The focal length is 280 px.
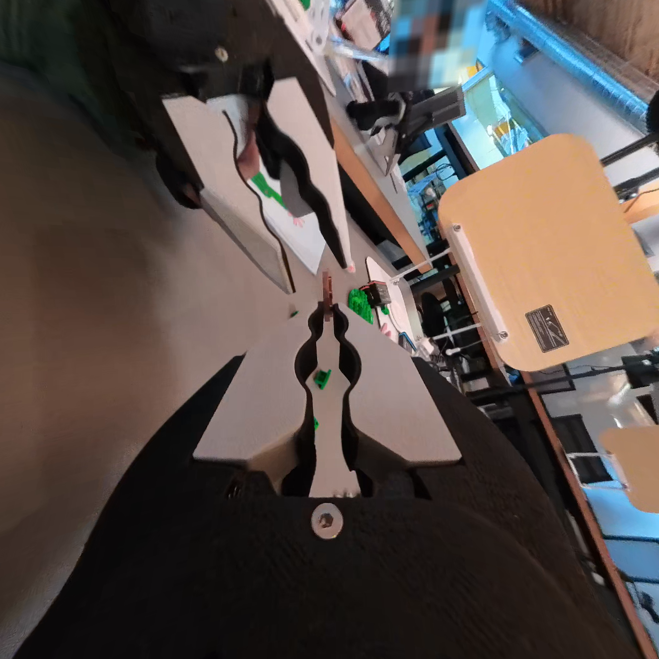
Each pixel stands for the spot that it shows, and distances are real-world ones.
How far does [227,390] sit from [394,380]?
51mm

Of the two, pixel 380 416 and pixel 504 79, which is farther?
pixel 504 79

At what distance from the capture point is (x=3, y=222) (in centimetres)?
13.0

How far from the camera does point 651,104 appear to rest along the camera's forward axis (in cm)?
143.7

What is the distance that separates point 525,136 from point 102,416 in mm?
6248

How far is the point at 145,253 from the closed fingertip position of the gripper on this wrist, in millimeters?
129

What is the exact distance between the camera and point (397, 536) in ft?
0.157

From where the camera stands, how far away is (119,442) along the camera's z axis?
13.6 centimetres

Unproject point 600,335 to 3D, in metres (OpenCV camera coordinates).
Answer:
(0.422, 0.010, 0.430)

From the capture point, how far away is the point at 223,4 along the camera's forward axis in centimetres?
13.1

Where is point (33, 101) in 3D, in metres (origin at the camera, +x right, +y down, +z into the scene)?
(-0.170, -0.131, 0.159)

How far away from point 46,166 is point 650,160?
488.9 cm

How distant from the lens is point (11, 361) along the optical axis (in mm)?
116

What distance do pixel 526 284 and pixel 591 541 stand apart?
1402mm

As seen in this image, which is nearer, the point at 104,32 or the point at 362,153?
the point at 104,32

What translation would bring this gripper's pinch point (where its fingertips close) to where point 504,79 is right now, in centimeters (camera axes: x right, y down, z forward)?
(289.2, -412.7, 441.8)

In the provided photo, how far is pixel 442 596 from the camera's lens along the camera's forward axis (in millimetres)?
42

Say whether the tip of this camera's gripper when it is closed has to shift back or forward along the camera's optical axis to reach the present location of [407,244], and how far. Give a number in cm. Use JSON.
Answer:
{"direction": "forward", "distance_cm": 50.0}

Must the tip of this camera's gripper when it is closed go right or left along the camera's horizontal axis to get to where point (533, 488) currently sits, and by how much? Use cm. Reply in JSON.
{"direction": "right", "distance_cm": 4.4}

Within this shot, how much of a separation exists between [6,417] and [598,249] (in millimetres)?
649

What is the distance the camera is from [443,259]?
2.112 m

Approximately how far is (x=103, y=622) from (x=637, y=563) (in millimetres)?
2650

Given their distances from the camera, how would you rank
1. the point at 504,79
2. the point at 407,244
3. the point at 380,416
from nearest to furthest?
the point at 380,416 → the point at 407,244 → the point at 504,79

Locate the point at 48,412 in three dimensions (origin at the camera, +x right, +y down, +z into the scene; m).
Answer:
(-0.122, 0.036, 0.120)

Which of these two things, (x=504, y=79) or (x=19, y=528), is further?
(x=504, y=79)

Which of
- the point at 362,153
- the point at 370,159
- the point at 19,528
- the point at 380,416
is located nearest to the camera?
the point at 380,416

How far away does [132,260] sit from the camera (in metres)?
0.173
